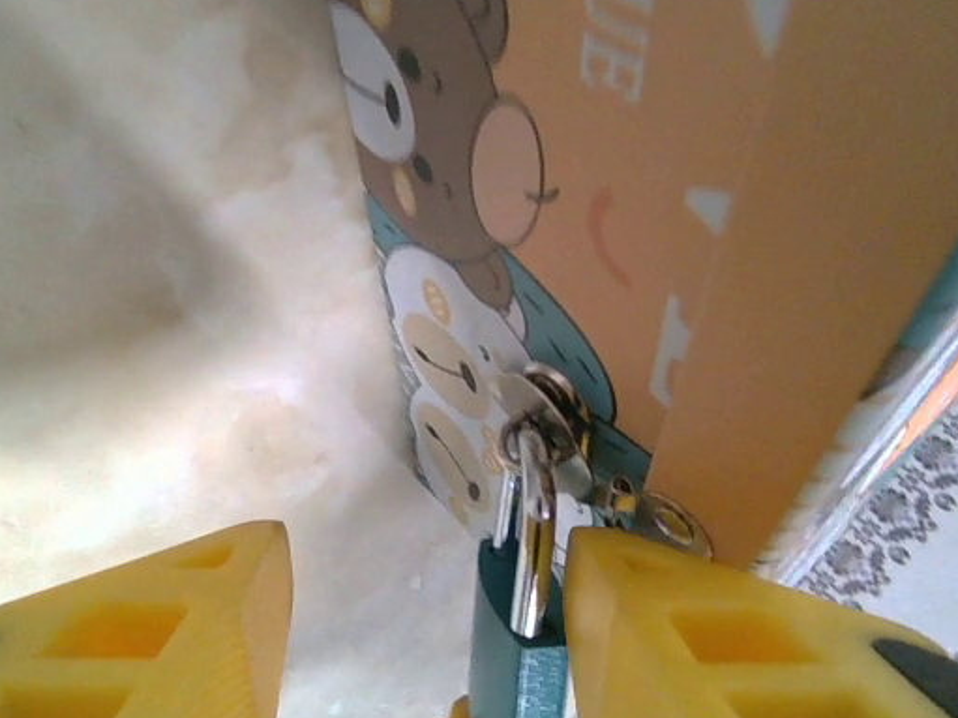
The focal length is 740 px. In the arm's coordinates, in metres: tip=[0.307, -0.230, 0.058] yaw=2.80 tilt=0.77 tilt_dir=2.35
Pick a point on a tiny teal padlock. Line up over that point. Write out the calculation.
Tiny teal padlock: at (518, 638)
Going straight down, the gripper lands at: (246, 362)
Gap right in the image ≈ 0.004 m
Gap up in the image ≈ -0.006 m
Image right, in the arm's axes = (cos(yaw), sin(yaw)) = (cos(2.80), sin(2.80)) = (-0.942, 0.335)
Image up, in the arm's axes = (-sin(yaw), cos(yaw)) = (-0.335, -0.942)
Move = gap right × image right + gap up × image up = 0.004 × (-0.942, 0.335) + (-0.006) × (-0.335, -0.942) = (-0.002, 0.007) m
New position = tip + move = (0.307, -0.230) + (-0.002, 0.007) = (0.305, -0.223) m
Distance to move = √((-0.002)² + 0.007²) = 0.007 m
Lined up already (within 0.02 m)? 0.007 < 0.02, so yes
